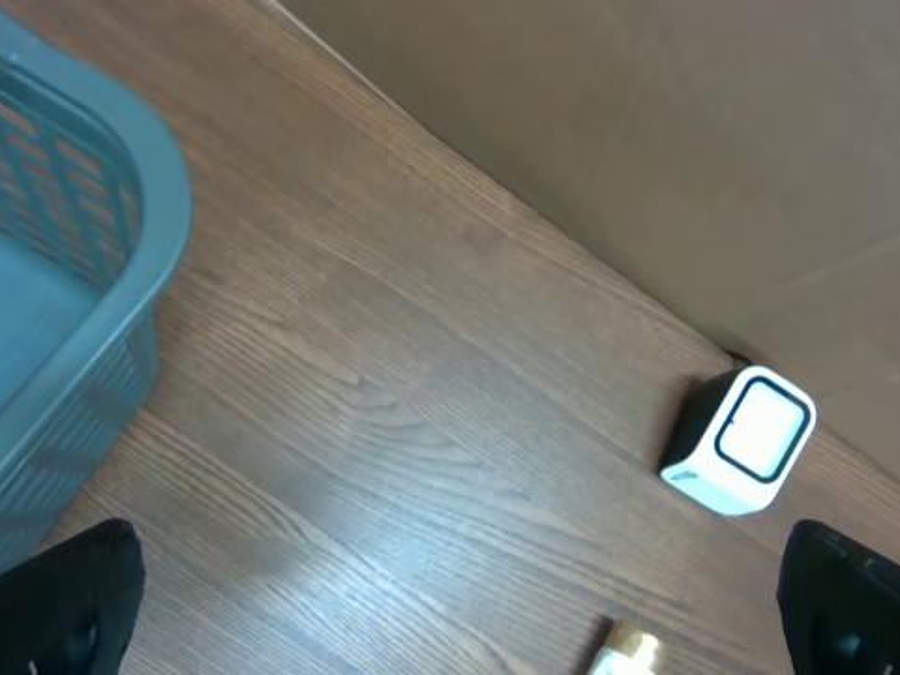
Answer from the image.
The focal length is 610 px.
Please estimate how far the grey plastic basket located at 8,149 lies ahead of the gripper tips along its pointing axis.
255 mm

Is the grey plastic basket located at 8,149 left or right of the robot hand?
Left

